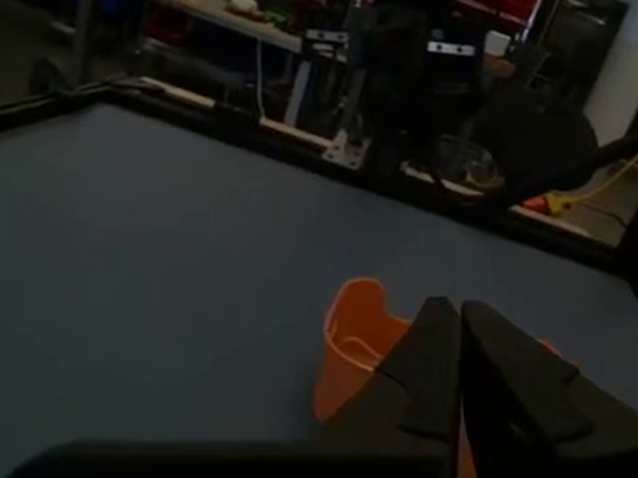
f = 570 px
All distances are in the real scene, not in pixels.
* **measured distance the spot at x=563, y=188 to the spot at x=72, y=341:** 0.608 m.
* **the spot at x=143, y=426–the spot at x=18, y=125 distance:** 0.427 m.
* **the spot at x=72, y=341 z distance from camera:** 0.350 m.
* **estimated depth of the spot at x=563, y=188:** 0.722 m.
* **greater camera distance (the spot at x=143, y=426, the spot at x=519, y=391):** The spot at x=143, y=426.
